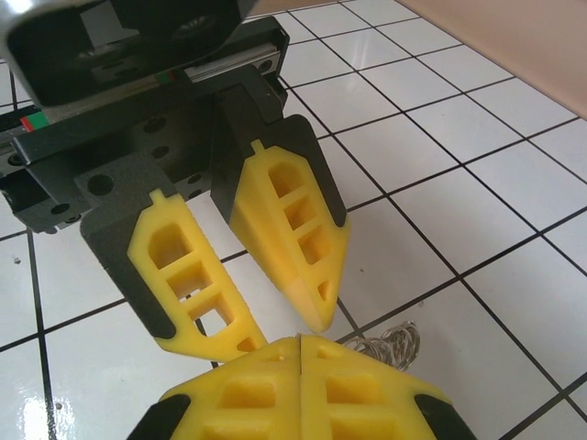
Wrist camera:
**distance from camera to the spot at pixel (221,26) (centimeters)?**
9.3 centimeters

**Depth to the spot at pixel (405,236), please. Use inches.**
12.5 inches

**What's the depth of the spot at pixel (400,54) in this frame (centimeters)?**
51.9 centimeters

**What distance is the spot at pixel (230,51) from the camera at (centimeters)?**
12.4 centimeters

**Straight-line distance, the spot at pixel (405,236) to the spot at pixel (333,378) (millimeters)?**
264 millimeters

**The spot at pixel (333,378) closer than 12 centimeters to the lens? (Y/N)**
Y

